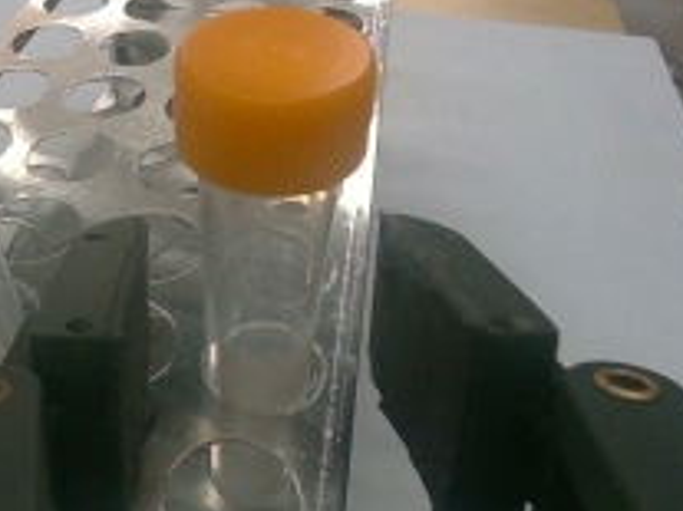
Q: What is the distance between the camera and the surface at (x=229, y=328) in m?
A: 0.092 m
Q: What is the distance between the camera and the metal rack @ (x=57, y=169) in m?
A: 0.141 m
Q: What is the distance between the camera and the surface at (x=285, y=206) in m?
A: 0.084 m
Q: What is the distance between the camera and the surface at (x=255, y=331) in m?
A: 0.092 m
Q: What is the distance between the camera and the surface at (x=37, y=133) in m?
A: 0.148 m
